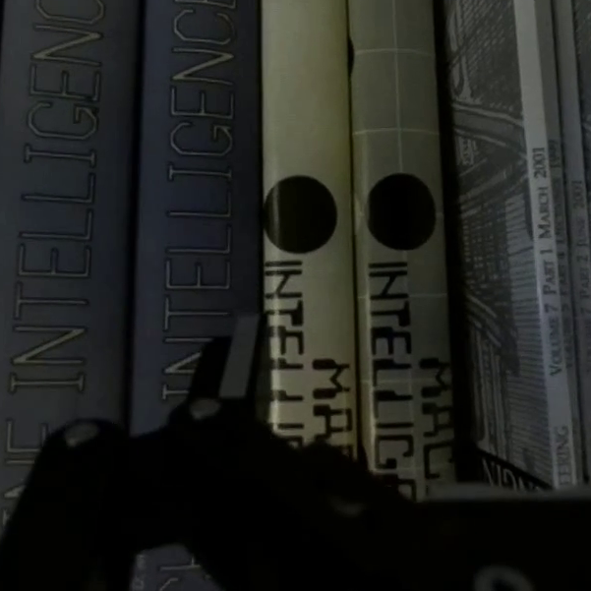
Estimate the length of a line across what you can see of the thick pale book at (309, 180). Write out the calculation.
Actual span ≈ 2.7 cm
Opposite edges: (262, 181), (350, 180)
Span in the image = √((350 − 262)² + (181 − 180)²) = 88 px
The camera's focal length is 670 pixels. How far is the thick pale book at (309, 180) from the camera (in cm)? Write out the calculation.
Distance = focal length × actual span / span in the image = 670 × 2.7 / 88 = 20.6 cm
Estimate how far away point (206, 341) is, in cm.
19.4
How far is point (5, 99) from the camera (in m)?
0.188
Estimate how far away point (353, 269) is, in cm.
20.5
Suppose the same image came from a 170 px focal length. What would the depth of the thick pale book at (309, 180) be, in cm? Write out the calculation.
Distance = focal length × actual span / span in the image = 170 × 2.7 / 88 = 5.2 cm
